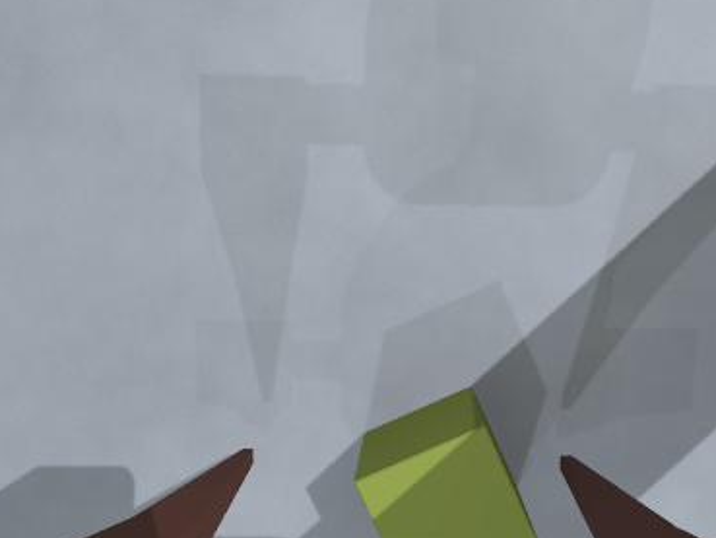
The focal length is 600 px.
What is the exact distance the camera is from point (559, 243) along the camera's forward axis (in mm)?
173

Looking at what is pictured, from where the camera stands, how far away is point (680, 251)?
0.556 ft

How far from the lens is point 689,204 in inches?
6.62

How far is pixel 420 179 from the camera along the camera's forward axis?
175 mm

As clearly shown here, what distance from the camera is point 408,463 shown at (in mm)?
145

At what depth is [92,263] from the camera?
7.33 inches

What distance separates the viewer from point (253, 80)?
0.582 feet

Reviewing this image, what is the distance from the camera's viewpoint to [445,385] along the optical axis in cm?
17.9

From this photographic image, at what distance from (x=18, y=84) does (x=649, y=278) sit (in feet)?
0.630

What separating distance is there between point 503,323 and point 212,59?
0.114 metres

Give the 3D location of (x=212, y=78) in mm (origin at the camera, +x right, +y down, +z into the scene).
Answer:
(-41, -54, 178)

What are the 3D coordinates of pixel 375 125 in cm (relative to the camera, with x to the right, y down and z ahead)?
(0.6, -4.1, 17.5)

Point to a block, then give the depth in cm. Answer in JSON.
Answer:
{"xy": [443, 488], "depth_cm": 14.5}
